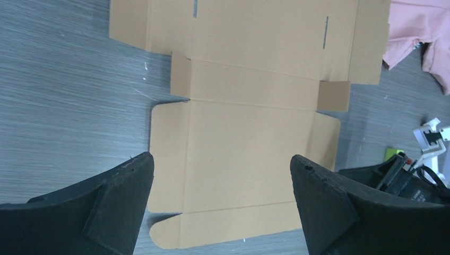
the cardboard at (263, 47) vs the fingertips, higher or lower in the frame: higher
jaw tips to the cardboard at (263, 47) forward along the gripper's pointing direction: 270 mm
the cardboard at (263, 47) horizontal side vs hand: right
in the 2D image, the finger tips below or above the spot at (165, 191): above
